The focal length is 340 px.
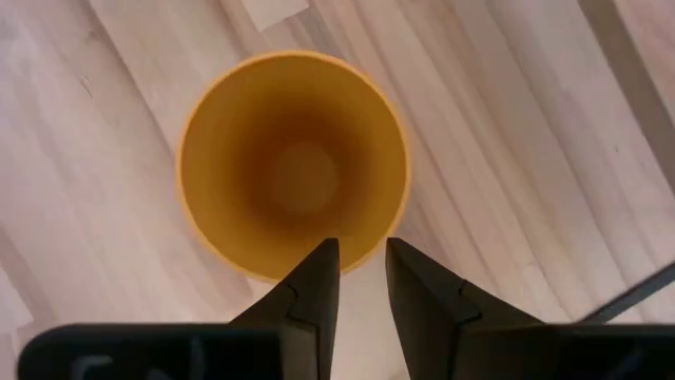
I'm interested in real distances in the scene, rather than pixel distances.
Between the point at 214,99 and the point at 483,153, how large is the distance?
0.206m

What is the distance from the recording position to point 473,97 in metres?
0.258

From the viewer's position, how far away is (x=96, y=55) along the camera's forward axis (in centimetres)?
23.5

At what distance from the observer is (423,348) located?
0.254ft

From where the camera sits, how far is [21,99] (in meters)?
0.231

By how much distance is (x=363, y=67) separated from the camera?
9.89 inches

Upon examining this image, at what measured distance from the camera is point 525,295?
0.262 metres

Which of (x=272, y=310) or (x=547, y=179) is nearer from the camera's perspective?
(x=272, y=310)

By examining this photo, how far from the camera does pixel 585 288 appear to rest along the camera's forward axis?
26.6 cm

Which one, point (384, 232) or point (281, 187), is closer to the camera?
point (384, 232)

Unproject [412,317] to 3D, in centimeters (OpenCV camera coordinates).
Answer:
(1.9, 3.1, 8.4)

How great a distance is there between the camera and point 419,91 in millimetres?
255

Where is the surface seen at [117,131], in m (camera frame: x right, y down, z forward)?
(-0.151, -0.042, 0.237)

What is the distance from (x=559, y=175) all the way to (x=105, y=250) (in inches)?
13.33

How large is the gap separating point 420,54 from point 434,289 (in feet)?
0.736

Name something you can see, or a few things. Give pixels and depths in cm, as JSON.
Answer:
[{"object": "yellow-orange cup", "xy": [292, 164], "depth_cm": 24.0}]

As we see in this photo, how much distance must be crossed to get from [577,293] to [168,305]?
1.011 ft
